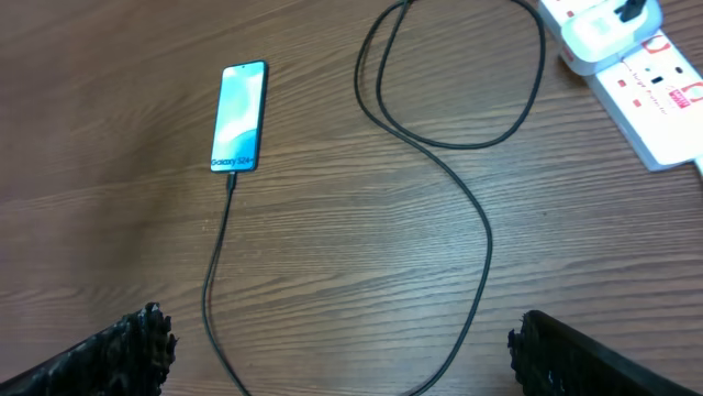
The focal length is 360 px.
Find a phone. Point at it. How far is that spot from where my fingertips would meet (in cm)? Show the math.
Where the fingertips would meet: at (347, 327), depth ≈ 9.5 cm
Phone: at (245, 77), depth ≈ 50.0 cm
Forward = object depth - fingertip depth = 50.0 - 9.5 = 40.5 cm
Right of the fingertips ≈ -14.4 cm
Down from the fingertips ≈ -20.2 cm
Distance = √(forward² + right² + down²) = √(40.5² + (-14.4)² + (-20.2)²) = 47.5 cm
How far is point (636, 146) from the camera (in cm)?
31.5
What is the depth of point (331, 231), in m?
0.416
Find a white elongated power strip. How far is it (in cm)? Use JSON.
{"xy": [648, 89], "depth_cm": 30.4}
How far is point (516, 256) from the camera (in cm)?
34.1
